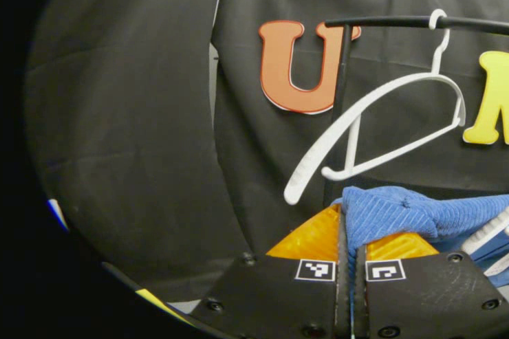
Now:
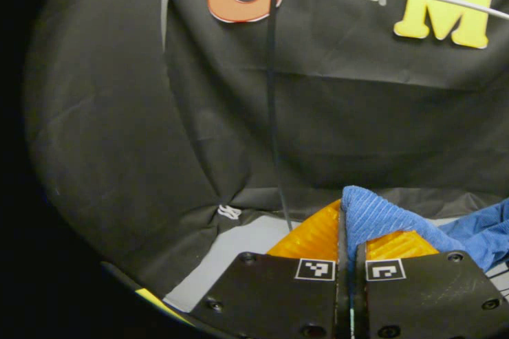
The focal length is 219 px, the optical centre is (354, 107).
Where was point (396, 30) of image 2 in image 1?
[465, 137]
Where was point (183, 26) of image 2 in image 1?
[234, 101]
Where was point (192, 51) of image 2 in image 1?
[242, 126]
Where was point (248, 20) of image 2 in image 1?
[306, 112]
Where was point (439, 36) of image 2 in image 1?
[508, 140]
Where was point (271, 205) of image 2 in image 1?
hidden
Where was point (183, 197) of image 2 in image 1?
[215, 249]
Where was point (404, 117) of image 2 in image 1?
hidden
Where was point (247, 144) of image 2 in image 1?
[292, 218]
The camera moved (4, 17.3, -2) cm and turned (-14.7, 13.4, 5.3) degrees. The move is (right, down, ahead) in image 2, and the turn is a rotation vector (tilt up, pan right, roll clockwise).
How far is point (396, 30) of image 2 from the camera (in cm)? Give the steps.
Match in image 1: (465, 137)
Lens distortion: too large to triangulate
Depth: about 57.6 cm
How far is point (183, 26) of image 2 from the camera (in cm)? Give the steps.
Match in image 1: (234, 101)
Lens distortion: too large to triangulate
Depth: about 52.2 cm
